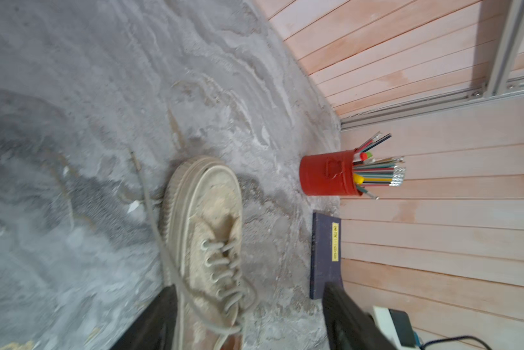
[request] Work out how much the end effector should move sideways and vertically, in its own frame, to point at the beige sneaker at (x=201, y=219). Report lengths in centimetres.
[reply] Move the gripper 5.0 cm left and 5.5 cm down.
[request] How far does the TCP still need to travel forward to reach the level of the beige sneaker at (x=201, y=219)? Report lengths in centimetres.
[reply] Roughly 11.5 cm.
